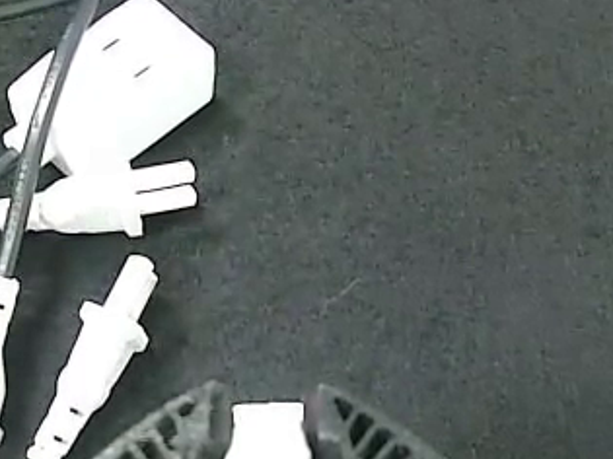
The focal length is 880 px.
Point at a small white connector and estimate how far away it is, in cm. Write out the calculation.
Pixel: (111, 337)
Edges: (65, 455), (140, 257)
Apparent size = √((140 − 65)² + (455 − 257)²) = 212 px
True size ≈ 5.0 cm
Depth = focal length × true size / apparent size = 880 × 5.0 / 212 = 20.8 cm
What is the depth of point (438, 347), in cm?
22.6
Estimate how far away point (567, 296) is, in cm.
23.5
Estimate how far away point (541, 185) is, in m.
0.245
